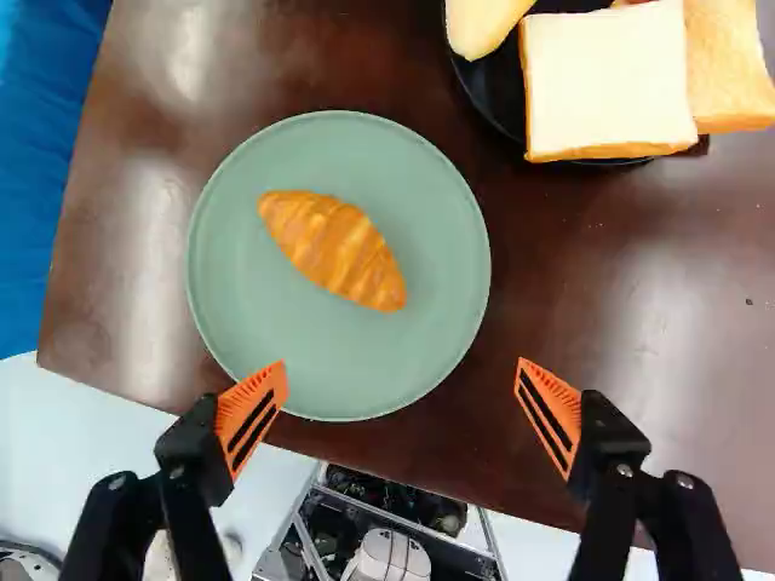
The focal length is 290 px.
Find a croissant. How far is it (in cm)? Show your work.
Location: (323, 235)
Edge pixels: (280, 190), (399, 309)
Span in the image = √((399 - 280)² + (309 - 190)²) = 168 px
Real span ≈ 13.2 cm
Depth = focal length · real span / span in the image = 290 · 13.2 / 168 = 22.8 cm
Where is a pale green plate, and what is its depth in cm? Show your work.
Location: (359, 363)
Edge pixels: (208, 181), (468, 346)
Span in the image = √((468 - 208)² + (346 - 181)²) = 308 px
Real span ≈ 26.0 cm
Depth = focal length · real span / span in the image = 290 · 26.0 / 308 = 24.5 cm
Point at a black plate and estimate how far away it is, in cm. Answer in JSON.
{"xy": [491, 79], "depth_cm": 23.6}
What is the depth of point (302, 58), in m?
0.251
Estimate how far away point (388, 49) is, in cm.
24.8
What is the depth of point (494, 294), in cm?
25.3
